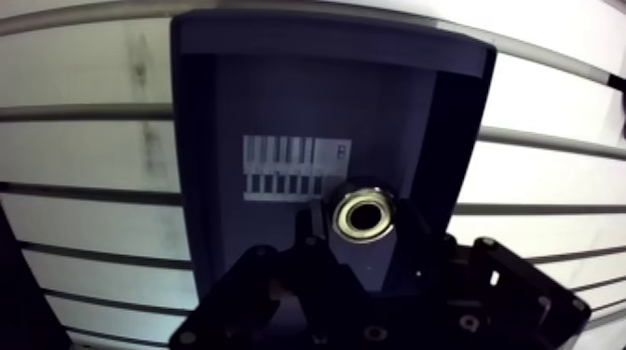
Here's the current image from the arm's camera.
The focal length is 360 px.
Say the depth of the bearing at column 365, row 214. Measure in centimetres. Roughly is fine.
Looks like 18 centimetres.
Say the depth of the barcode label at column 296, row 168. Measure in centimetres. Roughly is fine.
Looks like 17 centimetres.
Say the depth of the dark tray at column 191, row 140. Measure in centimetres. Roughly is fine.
Looks like 14 centimetres.
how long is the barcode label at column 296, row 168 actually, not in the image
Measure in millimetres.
Roughly 50 millimetres at its longest.
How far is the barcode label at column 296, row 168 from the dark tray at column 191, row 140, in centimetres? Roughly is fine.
About 5 centimetres apart.
